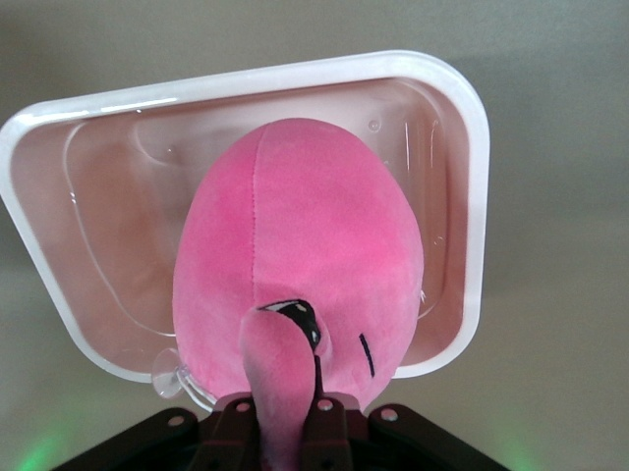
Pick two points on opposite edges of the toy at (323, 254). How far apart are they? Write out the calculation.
Real span ≈ 13.7 cm
Edge pixels: (190, 372), (398, 188)
Span in pixels = sqrt((398 - 190)^2 + (372 - 188)^2) = 278 px
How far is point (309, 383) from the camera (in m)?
0.117
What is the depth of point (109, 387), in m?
0.520
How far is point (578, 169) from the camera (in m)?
0.354
